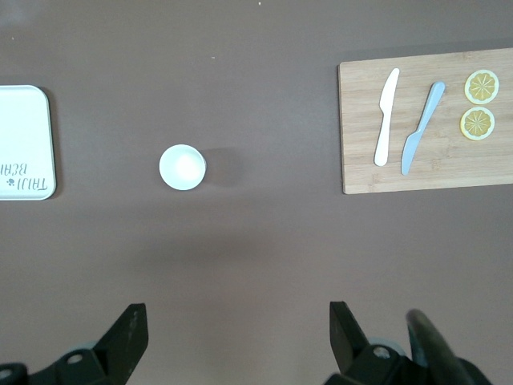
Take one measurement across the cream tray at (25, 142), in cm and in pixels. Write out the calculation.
Real size ≈ 22.3 cm
Edge pixels: (28, 85), (28, 200)
Size in pixels = 200 - 85 = 115 px
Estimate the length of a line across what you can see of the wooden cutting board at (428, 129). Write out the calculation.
Real size ≈ 23.8 cm
Edge pixels: (423, 55), (432, 188)
Size in pixels = √((432 - 423)² + (188 - 55)²) = 133 px
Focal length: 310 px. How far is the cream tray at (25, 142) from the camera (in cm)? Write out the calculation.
Depth = focal length × real size / size in pixels = 310 × 22.3 / 115 = 60.1 cm
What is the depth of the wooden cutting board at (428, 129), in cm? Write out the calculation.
Depth = focal length × real size / size in pixels = 310 × 23.8 / 133 = 55.5 cm
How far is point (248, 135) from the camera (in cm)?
58.8
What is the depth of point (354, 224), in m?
0.597
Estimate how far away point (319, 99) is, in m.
0.574
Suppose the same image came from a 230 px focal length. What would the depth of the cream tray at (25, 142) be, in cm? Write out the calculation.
Depth = focal length × real size / size in pixels = 230 × 22.3 / 115 = 44.6 cm
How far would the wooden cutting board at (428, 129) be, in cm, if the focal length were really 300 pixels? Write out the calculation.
Depth = focal length × real size / size in pixels = 300 × 23.8 / 133 = 53.7 cm
